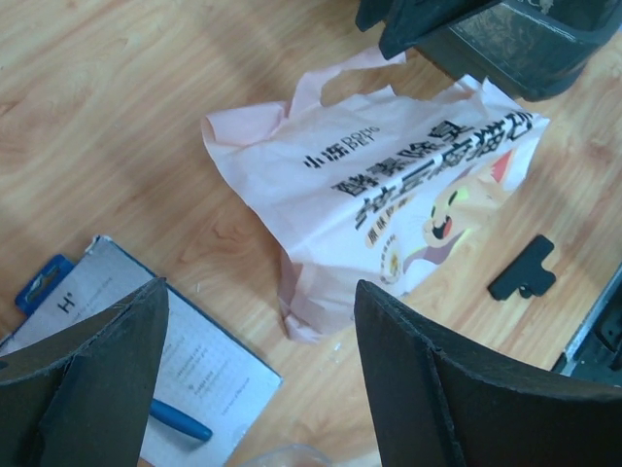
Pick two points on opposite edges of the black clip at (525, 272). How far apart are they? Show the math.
True size ~ 4.6 cm
Endpoints: (513, 261), (545, 291)
Size in pixels = sqrt((545 - 513)**2 + (291 - 261)**2) = 44 px
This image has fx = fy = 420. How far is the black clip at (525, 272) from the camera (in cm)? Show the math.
Distance from the camera = focal length * true size / size in pixels = 420 * 4.6 / 44 = 43.9 cm
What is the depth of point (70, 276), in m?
0.32
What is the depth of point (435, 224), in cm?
31.9
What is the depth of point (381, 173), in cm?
25.0
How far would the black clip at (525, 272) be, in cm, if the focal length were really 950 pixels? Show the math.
Distance from the camera = focal length * true size / size in pixels = 950 * 4.6 / 44 = 99.3 cm
